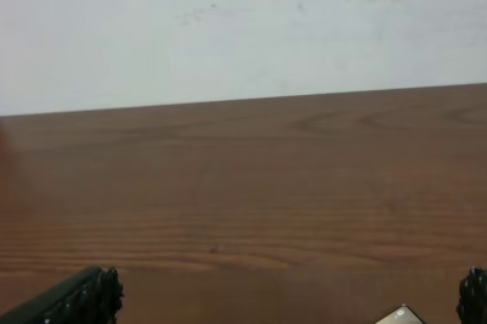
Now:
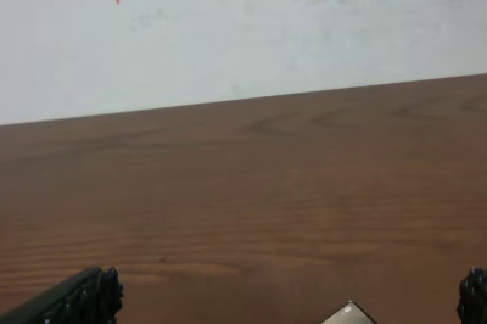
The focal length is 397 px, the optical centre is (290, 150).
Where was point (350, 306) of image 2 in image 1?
[403, 309]
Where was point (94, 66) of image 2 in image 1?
[147, 58]
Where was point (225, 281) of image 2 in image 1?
[275, 276]
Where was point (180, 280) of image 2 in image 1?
[230, 271]
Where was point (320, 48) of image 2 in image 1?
[370, 47]
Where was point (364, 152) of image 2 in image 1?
[414, 155]
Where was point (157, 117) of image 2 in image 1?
[205, 110]
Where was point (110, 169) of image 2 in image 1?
[160, 159]
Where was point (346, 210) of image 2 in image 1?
[396, 212]
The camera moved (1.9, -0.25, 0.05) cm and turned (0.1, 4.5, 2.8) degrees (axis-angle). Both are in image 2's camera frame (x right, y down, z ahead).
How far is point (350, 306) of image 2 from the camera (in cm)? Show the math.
Match in image 1: (403, 309)
Lens distortion: small
Without the rotation = (403, 309) rotated by (-0.1, -4.5, -2.8) degrees = (377, 302)
Disparity in x = 377 − 350 = 27 px
Pixels from centre = 377 − 290 = 87 px
Depth = (focal length × move right − pixels from centre × move ahead) / disparity = (397 × 1.9 − 87 × 0.05) / 27 = (754.3 − 4.35) / 27 = 749.95 / 27 = 27.8 cm
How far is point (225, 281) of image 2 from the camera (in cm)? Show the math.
Match in image 1: (275, 276)
Lens distortion: small
Without the rotation = (275, 276) rotated by (-0.1, -4.5, -2.8) degrees = (250, 279)
Disparity in x = 250 − 225 = 25 px
Pixels from centre = 250 − 290 = -40 px
Depth = (focal length × move right − pixels from centre × move ahead) / disparity = (397 × 1.9 − (-40) × 0.05) / 25 = (754.3 − (-2)) / 25 = 756.3 / 25 = 30.3 cm
